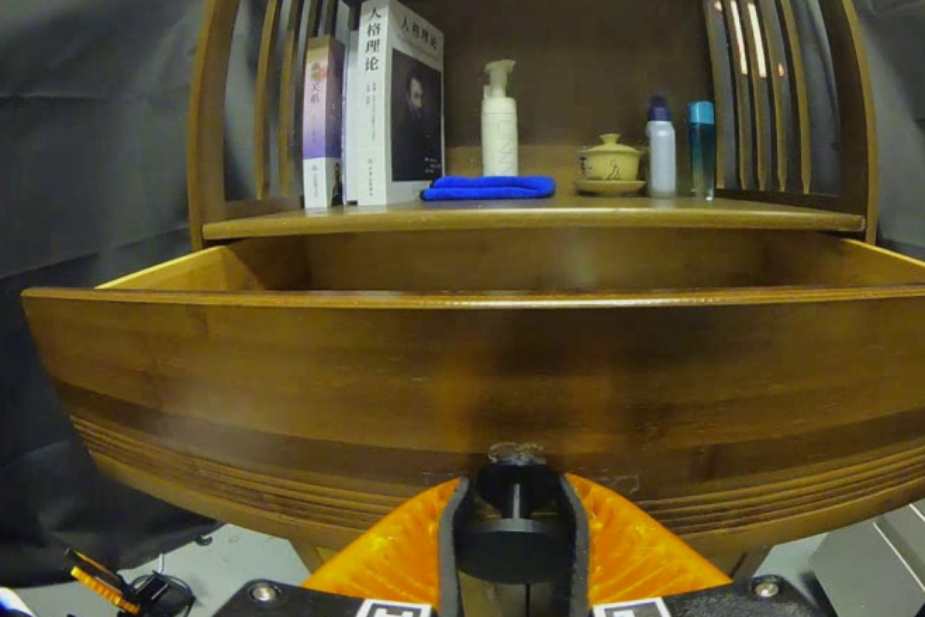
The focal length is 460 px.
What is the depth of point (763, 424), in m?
0.151
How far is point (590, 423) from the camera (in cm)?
15.2
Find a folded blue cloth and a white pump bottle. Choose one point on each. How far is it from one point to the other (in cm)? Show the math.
Folded blue cloth: pixel (487, 188), depth: about 48.7 cm
White pump bottle: pixel (499, 120), depth: about 50.9 cm
Difference across the image: about 10.4 cm
Depth difference = 50.9 - 48.7 = 2.2 cm
Total distance = sqrt(difference across the image^2 + depth difference^2) = sqrt(10.4^2 + 2.2^2) = 10.6 cm
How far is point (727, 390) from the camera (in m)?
0.147
